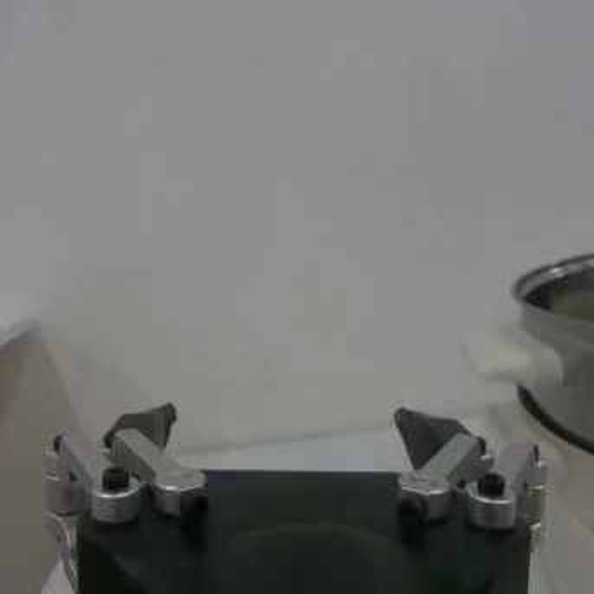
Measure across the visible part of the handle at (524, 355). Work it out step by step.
Actual size: about 5.2 cm
Edge pixels: (468, 355), (558, 355)
Apparent size = 558 - 468 = 90 px
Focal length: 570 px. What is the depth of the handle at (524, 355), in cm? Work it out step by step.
Depth = focal length * actual size / apparent size = 570 * 5.2 / 90 = 32.9 cm
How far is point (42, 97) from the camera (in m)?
0.682
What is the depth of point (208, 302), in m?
0.702
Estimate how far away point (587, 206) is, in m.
0.658
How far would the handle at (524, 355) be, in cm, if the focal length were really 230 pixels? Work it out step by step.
Depth = focal length * actual size / apparent size = 230 * 5.2 / 90 = 13.3 cm
